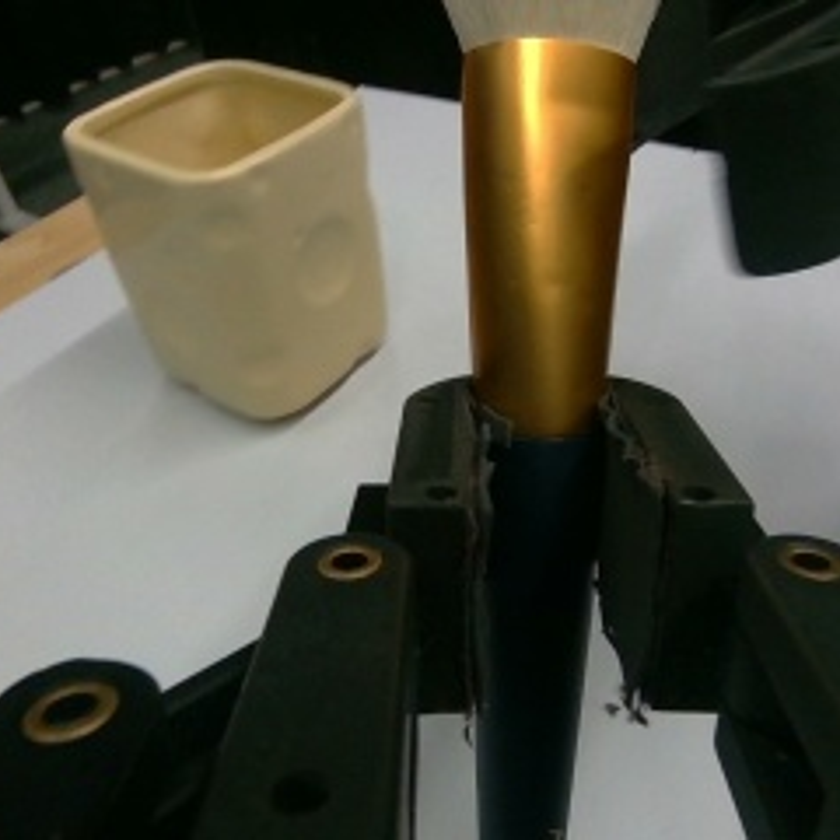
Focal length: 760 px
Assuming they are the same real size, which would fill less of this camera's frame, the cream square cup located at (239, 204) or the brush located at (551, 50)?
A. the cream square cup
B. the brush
A
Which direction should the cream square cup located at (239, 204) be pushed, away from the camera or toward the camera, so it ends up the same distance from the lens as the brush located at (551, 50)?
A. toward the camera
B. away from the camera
A
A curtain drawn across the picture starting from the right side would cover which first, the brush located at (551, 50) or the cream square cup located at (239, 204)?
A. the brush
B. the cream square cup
A
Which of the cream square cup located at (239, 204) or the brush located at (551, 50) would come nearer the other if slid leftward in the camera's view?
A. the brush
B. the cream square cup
A
